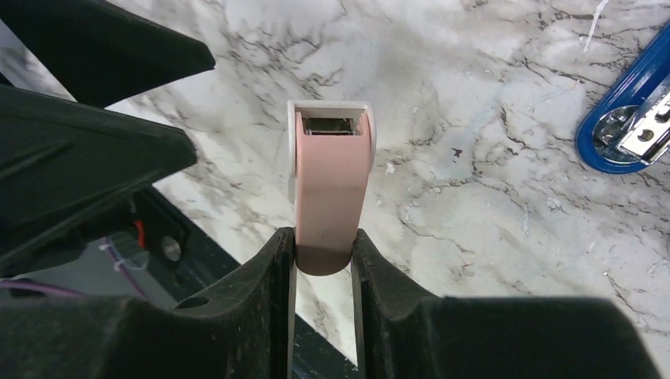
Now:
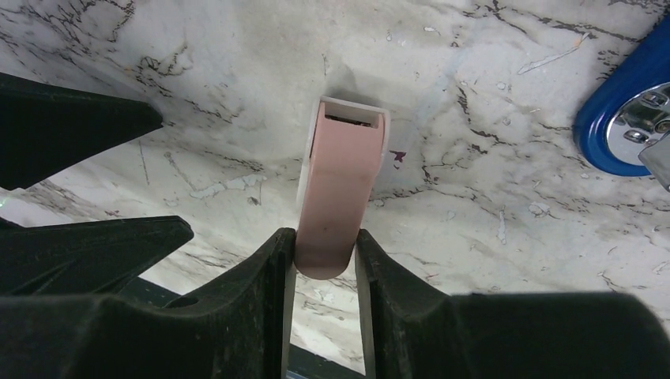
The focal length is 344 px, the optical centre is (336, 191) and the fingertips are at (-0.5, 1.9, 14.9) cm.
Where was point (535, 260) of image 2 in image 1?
[551, 254]
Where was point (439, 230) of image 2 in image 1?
[478, 218]
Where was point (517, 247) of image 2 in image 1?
[538, 240]
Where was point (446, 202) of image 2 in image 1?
[485, 193]
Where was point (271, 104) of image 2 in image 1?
[380, 108]
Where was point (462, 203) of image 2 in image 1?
[497, 194]
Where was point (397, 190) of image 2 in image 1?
[451, 180]
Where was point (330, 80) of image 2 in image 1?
[423, 96]
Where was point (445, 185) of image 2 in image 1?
[486, 179]
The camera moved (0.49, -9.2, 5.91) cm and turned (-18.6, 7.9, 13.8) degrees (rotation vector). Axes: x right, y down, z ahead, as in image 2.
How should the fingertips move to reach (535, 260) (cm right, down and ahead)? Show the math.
Same point in image 1: (551, 254)
Lens distortion: small
Without the rotation = (551, 254) rotated by (18.6, -7.9, -13.8) degrees = (488, 97)
Shift in y = 97 - 260 = -163 px
Pixels from centre = 97 - 191 = -94 px
Depth = (focal length * move down - pixels from centre * move ahead) / shift = (344 * (-9.2) - (-94) * 5.91) / (-163) = (-3164.8 - (-555.54)) / (-163) = -2609.26 / (-163) = 16.0 cm
Right of the camera = (x - centre x) * depth / focal length = (535 - 336) * 16.0 / 344 = 9.3 cm
Down from the camera = (y - centre y) * depth / focal length = (260 - 191) * 16.0 / 344 = 3.2 cm
From the fingertips = (right, down, depth) - fingertips = (9.3, 3.2, 16.0) - (-0.5, 1.9, 14.9) = (9.8, 1.3, 1.1) cm
If I closed now, would that point be between the fingertips? no
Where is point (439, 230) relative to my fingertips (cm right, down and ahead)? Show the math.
Same point in image 1: (478, 218)
Lens distortion: small
Without the rotation = (478, 218) rotated by (18.6, -7.9, -13.8) degrees = (419, 77)
Shift in y = 77 - 230 = -153 px
Pixels from centre = 77 - 191 = -114 px
Depth = (focal length * move down - pixels from centre * move ahead) / shift = (344 * (-9.2) - (-114) * 5.91) / (-153) = (-3164.8 - (-673.74)) / (-153) = -2491.06 / (-153) = 16.3 cm
Right of the camera = (x - centre x) * depth / focal length = (439 - 336) * 16.3 / 344 = 4.9 cm
Down from the camera = (y - centre y) * depth / focal length = (230 - 191) * 16.3 / 344 = 1.8 cm
From the fingertips = (right, down, depth) - fingertips = (4.9, 1.8, 16.3) - (-0.5, 1.9, 14.9) = (5.4, -0.1, 1.4) cm
If I closed now, would that point be between the fingertips? no
